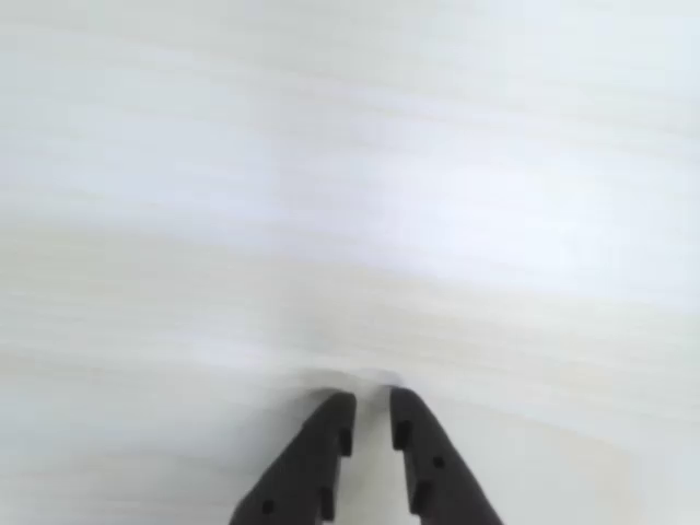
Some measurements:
(1) What distance is the spot at x=581, y=375 from the camera at? [inches] Roughly is fine. Return JSON.
Solution: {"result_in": 5}
(2) Camera-to-spot at x=432, y=125 range? [inches] Roughly is fine. Return JSON.
Solution: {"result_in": 5}
(3) I'd like to know the distance between the spot at x=662, y=361 and the spot at x=432, y=125. [inches] Roughly is fine. Return JSON.
Solution: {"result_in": 4}
(4) Tell me how far into the scene the spot at x=195, y=202 sits, measured from the camera. [inches] Roughly is fine. Return JSON.
Solution: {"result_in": 5}
